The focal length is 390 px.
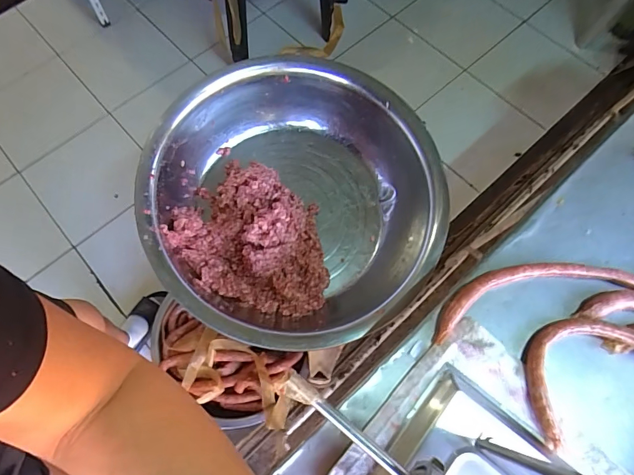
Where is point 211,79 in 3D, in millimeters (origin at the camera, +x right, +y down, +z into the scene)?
(-221, -330, 800)

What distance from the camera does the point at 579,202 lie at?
27.26 inches

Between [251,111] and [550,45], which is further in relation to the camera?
[550,45]

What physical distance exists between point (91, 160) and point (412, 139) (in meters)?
1.198

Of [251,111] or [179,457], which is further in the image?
[251,111]

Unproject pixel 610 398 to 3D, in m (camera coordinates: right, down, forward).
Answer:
(0.406, 0.224, 0.586)

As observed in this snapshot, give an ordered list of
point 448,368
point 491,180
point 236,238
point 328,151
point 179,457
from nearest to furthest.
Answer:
point 179,457 → point 448,368 → point 236,238 → point 328,151 → point 491,180

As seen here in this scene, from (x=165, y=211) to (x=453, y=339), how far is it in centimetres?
58.4

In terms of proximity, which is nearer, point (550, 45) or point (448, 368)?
point (448, 368)

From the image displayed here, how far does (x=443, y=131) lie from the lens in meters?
1.458

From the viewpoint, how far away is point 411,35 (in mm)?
1618

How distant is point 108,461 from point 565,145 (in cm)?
170.0

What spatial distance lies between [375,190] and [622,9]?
4.359ft

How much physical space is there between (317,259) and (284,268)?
0.083 m

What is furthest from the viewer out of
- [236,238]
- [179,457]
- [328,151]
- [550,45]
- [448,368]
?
[550,45]

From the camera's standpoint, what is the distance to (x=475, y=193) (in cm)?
141.1

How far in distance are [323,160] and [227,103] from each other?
25.9 centimetres

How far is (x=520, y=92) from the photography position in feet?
5.146

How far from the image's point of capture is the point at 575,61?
5.124ft

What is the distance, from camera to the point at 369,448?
1.516 ft

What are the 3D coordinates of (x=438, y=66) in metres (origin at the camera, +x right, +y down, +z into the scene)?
(0.458, -0.655, 1.548)

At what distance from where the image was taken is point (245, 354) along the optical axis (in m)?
1.028

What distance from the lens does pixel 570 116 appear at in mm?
1554
